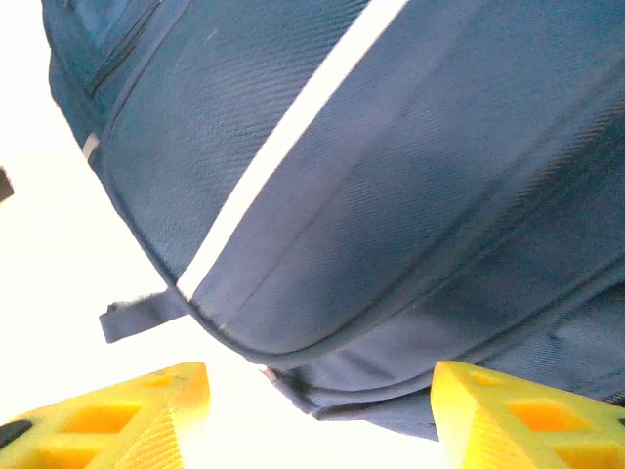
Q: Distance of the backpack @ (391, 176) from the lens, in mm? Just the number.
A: 108
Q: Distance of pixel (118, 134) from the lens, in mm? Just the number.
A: 175
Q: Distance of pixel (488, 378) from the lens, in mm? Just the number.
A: 79
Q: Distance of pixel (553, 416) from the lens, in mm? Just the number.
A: 70
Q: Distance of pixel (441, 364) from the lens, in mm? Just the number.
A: 87
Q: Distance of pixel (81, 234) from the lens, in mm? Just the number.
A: 339
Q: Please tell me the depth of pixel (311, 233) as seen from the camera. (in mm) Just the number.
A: 123
